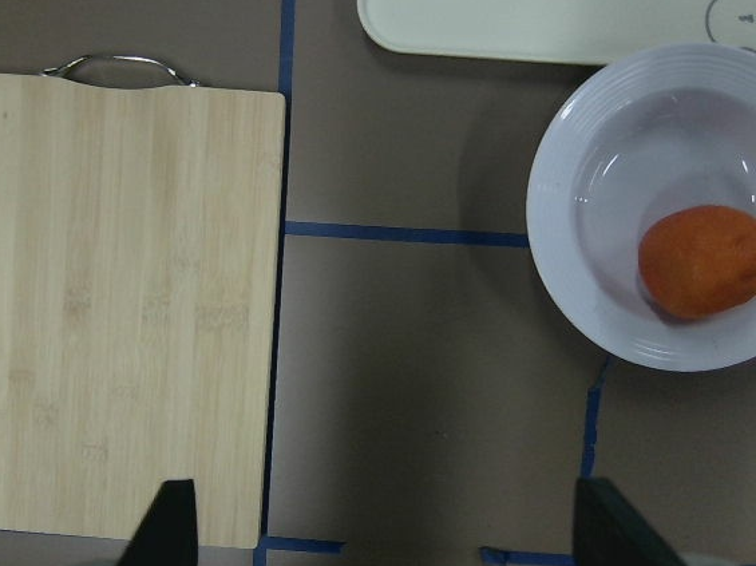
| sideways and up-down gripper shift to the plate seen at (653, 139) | Right by 21.9 centimetres / up by 12.2 centimetres |
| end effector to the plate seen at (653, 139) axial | 29.7 centimetres |
